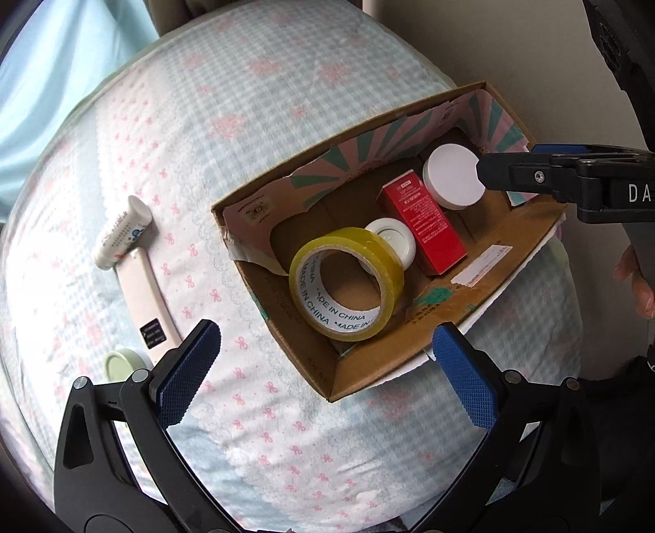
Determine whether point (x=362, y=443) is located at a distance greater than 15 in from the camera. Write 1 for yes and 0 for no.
0
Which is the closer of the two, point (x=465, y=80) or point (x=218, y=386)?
point (x=218, y=386)
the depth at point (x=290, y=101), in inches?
11.5
